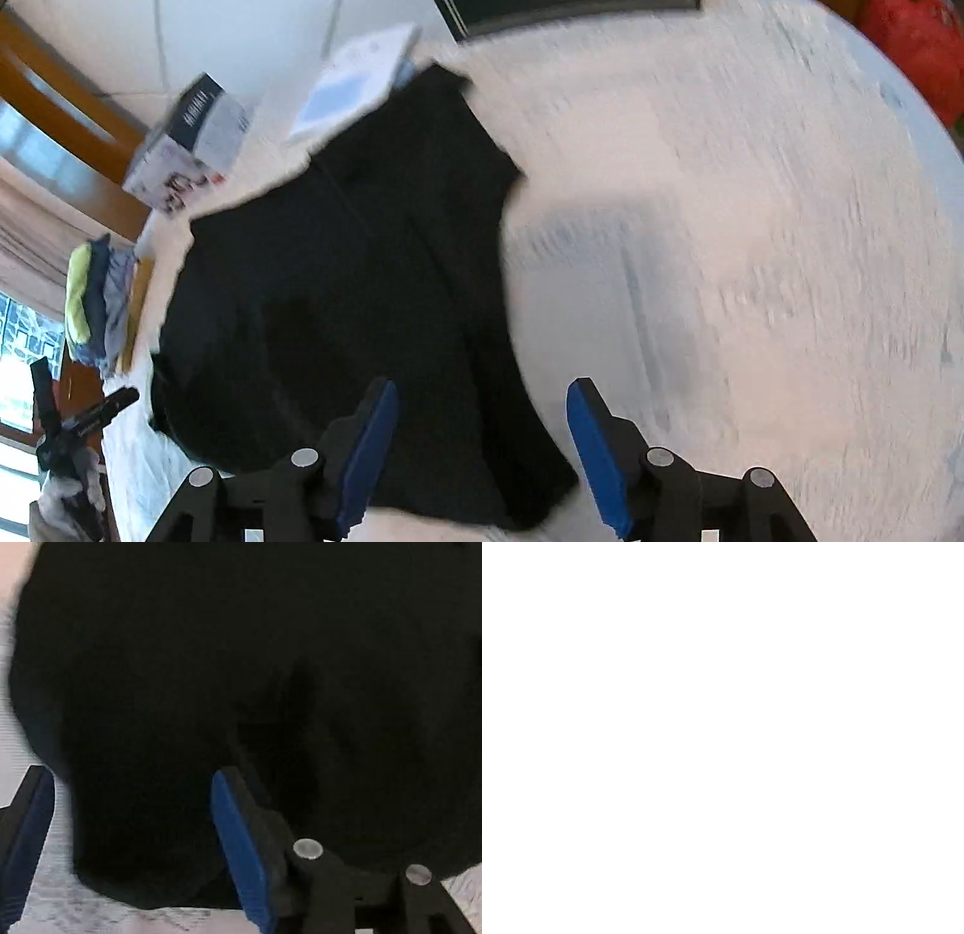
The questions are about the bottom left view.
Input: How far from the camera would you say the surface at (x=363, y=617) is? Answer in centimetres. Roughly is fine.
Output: Its depth is about 23 centimetres.
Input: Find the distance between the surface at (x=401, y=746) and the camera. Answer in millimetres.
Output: 213 millimetres.
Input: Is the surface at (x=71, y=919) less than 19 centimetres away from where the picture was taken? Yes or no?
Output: yes
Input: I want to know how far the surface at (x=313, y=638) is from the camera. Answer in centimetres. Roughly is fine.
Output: Estimated at 21 centimetres.
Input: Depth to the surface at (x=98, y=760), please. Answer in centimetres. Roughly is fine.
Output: Close to 16 centimetres.
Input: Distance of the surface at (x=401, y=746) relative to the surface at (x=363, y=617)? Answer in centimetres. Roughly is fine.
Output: Looks like 8 centimetres.
